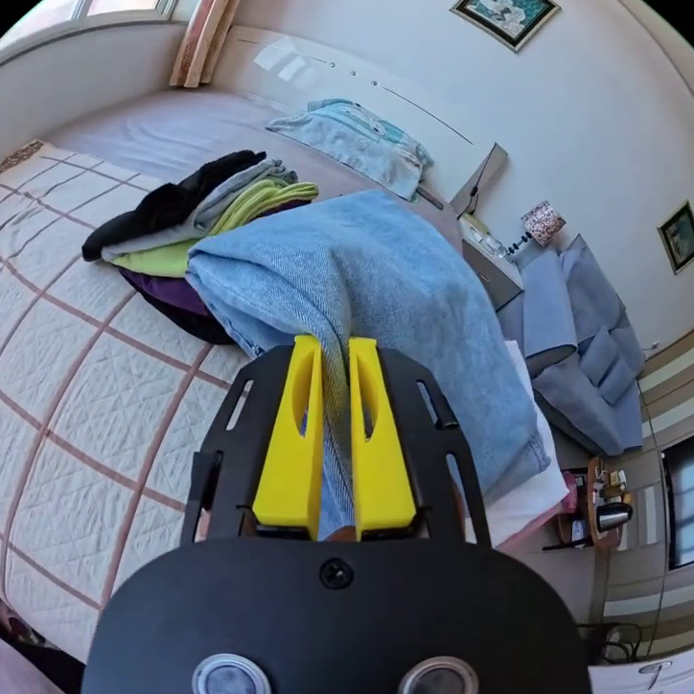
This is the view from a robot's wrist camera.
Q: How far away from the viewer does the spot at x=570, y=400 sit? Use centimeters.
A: I'd estimate 128.6 centimeters.
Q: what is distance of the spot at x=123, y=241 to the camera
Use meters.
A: Roughly 0.322 meters.
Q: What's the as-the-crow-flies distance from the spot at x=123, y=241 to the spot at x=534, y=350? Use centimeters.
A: 152.7 centimeters
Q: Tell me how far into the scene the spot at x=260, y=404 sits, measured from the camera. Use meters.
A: Looks like 0.083 meters.
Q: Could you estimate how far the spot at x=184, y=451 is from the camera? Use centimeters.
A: 29.9 centimeters or so.
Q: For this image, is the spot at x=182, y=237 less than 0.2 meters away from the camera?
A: Nope
